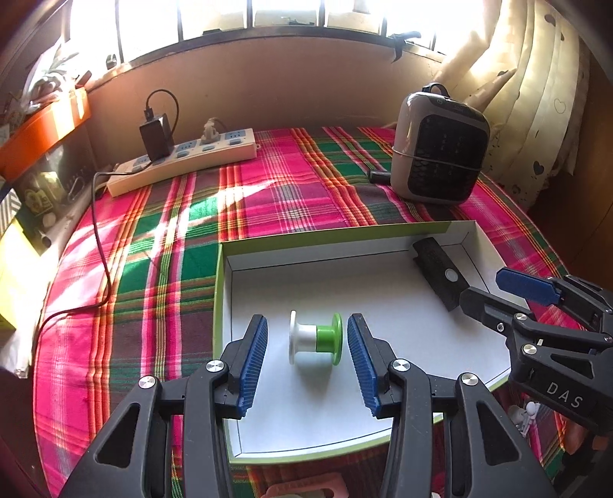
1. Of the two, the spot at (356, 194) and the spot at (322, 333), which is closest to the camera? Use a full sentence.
When the spot at (356, 194) and the spot at (322, 333) are compared by distance to the camera, the closer is the spot at (322, 333).
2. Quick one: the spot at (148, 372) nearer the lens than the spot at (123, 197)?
yes
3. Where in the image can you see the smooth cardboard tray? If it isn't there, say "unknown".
(345, 241)
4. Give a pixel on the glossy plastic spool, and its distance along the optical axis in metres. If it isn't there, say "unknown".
(315, 338), 0.132 m
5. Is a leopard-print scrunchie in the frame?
no
